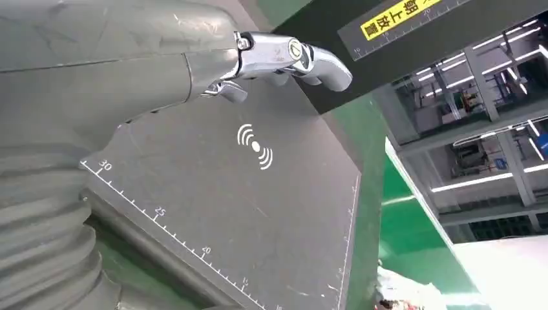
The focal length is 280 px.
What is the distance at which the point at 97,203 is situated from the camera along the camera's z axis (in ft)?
0.550

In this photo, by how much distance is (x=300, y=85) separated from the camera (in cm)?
41.7

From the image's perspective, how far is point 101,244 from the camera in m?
0.173
